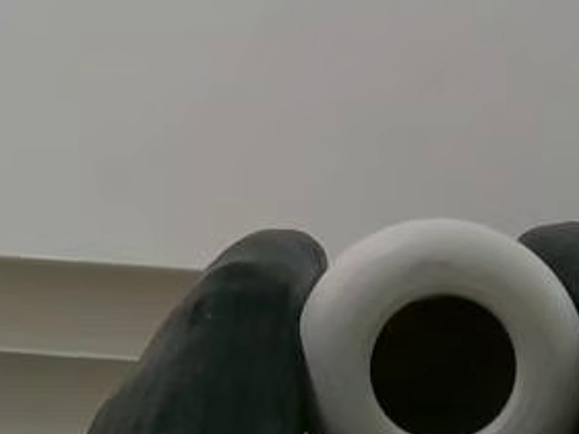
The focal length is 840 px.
Q: Work out how far the point at x=336, y=273 is from the camera's viewpoint. Use cm. Answer in JSON.
A: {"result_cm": 7.6}
Q: From the camera, how far is the point at x=211, y=368? Use cm. Answer in JSON.
A: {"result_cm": 6.7}
Q: Camera-to-point at x=156, y=352 range? Use cm. Answer in JSON.
A: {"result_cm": 7.3}
Q: Say the depth of the point at x=505, y=313. Use cm. Answer in JSON.
A: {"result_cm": 7.2}
